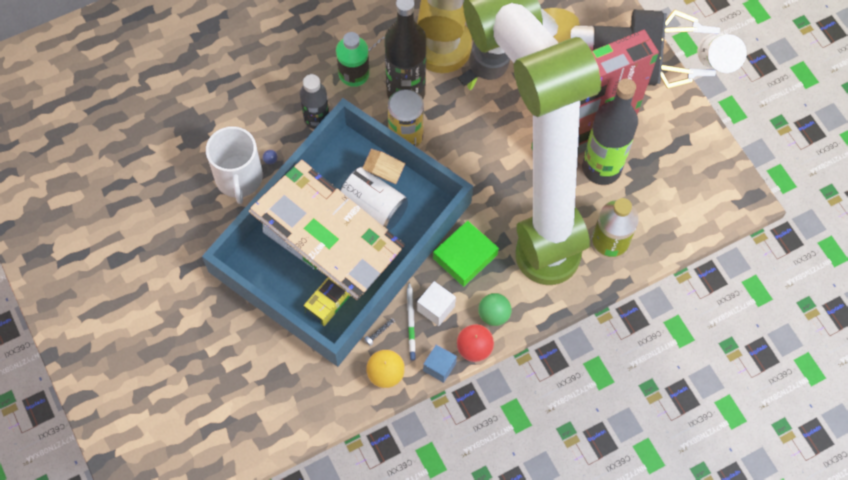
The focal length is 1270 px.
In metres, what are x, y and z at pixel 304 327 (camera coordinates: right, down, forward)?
(-0.206, 0.150, 2.178)

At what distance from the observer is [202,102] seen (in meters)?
2.436

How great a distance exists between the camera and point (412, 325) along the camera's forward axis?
2251 mm

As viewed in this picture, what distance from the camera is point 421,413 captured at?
3.042 metres

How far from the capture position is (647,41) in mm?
2166

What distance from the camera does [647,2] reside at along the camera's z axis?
11.515 ft

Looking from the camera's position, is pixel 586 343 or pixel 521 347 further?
pixel 586 343

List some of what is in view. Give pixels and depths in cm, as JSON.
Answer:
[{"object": "pen", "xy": [411, 323], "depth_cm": 225.2}]

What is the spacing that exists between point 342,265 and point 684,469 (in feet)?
3.980

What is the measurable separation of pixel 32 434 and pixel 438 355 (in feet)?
4.221

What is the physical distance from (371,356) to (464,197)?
33.6cm

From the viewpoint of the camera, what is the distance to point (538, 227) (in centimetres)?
217.0

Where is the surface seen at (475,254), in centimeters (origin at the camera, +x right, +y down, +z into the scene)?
(9.3, 2.6, 227.9)

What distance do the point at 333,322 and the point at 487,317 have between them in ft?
0.904

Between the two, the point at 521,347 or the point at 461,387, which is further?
the point at 461,387

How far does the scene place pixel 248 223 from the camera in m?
2.288

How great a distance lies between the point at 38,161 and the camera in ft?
7.819

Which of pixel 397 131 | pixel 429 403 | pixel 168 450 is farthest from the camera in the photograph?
pixel 429 403
